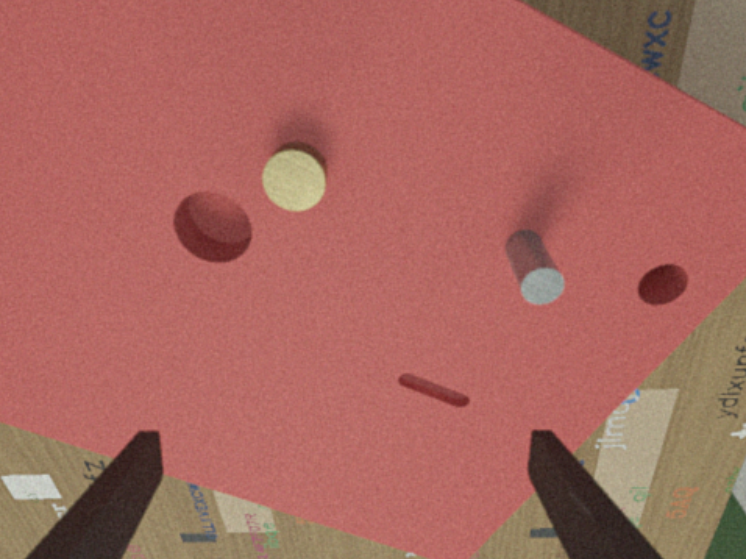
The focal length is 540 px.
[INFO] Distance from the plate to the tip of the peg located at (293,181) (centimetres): 0.7
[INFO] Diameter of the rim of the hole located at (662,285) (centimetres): 1.2
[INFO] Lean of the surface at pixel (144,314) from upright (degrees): 90
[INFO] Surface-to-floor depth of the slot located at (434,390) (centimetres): 0.4
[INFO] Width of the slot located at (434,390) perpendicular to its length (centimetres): 0.5
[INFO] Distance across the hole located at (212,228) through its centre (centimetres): 2.0
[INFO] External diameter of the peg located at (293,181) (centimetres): 1.4
